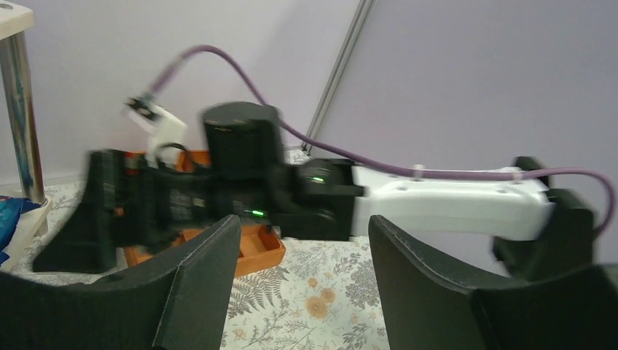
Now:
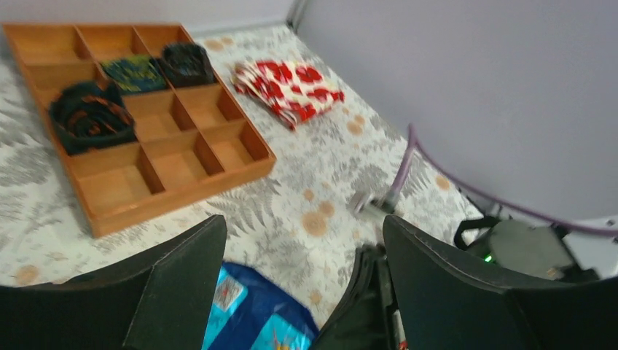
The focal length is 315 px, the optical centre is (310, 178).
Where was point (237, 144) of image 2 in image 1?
[256, 238]
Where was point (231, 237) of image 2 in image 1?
[244, 312]
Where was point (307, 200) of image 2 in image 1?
[311, 287]
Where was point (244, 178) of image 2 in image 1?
[259, 264]
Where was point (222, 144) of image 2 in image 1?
[244, 238]
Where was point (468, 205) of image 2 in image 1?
hidden
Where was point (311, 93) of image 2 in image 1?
hidden
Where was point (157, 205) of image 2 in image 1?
hidden
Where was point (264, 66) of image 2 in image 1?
hidden
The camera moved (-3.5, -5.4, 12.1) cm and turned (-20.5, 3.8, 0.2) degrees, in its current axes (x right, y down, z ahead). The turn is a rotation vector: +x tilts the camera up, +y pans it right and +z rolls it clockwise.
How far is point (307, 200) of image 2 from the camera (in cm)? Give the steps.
Same point in image 1: (311, 287)
Lens distortion: small
With the camera's turn undone = (311, 287) rotated by (20.5, -3.8, -0.2) degrees = (291, 170)
Disparity in y = 170 - 200 = -30 px
Pixels from centre = 170 - 178 = -8 px
Depth = (focal length * move down - pixels from centre * move ahead) / disparity = (315 * (-5.4) - (-8) * 12.1) / (-30) = (-1701 - (-96.8)) / (-30) = -1604.2 / (-30) = 53.5 cm
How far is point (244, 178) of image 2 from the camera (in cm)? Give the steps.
Same point in image 1: (259, 264)
Lens distortion: small
With the camera's turn undone = (259, 264) rotated by (20.5, -3.8, -0.2) degrees = (239, 150)
Disparity in y = 150 - 178 = -28 px
Pixels from centre = 150 - 178 = -28 px
Depth = (focal length * move down - pixels from centre * move ahead) / disparity = (315 * (-5.4) - (-28) * 12.1) / (-28) = (-1701 - (-338.8)) / (-28) = -1362.2 / (-28) = 48.6 cm
